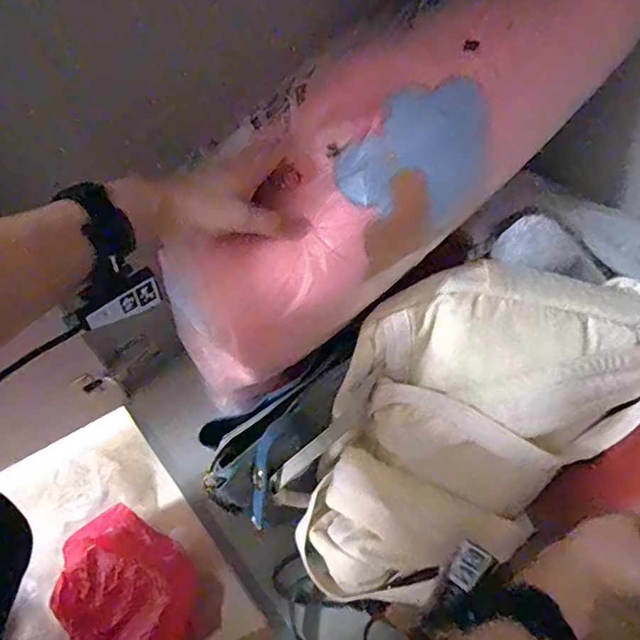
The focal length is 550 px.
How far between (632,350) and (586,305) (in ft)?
0.229

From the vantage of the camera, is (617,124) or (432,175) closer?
(432,175)

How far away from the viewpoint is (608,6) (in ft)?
1.702

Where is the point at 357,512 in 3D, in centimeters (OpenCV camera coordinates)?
(3.7, 19.6, 55.3)

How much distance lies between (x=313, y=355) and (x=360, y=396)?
0.213ft

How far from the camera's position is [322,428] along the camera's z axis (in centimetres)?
56.0

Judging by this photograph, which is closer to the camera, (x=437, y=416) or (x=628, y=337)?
(x=437, y=416)

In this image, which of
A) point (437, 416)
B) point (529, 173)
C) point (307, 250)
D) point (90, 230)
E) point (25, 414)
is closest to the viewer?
point (90, 230)

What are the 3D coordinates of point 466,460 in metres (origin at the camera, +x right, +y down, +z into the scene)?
(0.143, 0.139, 0.546)

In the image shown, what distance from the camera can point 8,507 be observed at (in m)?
0.445

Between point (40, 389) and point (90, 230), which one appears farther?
point (40, 389)

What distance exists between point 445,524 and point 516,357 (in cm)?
18.0

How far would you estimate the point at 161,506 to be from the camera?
0.816 m

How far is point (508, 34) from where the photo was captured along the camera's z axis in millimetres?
487

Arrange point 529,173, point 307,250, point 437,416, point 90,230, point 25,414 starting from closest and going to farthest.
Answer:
point 90,230
point 307,250
point 437,416
point 529,173
point 25,414

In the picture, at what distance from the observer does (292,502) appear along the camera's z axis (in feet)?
1.891

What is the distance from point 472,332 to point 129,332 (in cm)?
39.7

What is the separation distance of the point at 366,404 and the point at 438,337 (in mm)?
98

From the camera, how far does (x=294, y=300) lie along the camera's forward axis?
47.7cm

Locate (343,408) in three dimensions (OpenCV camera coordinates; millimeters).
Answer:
(23, 91, 560)

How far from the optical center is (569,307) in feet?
1.935

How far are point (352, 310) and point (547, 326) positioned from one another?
199 millimetres

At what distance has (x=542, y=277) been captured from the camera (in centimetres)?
58.9
